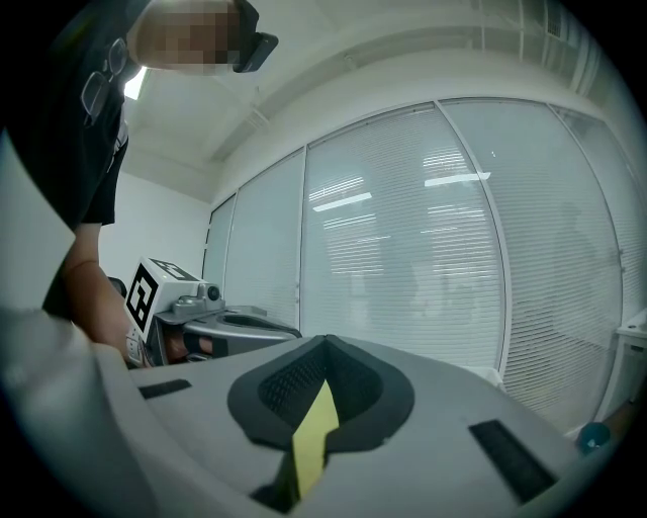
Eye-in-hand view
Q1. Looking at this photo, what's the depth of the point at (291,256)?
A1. Depth: 1.01 m.

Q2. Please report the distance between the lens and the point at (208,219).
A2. Somewhere near 2.08 m.

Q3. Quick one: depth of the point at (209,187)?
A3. Depth: 2.09 m.

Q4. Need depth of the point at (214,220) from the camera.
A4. Close to 1.96 m.

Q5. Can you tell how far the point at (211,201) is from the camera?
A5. Roughly 2.12 m from the viewpoint.

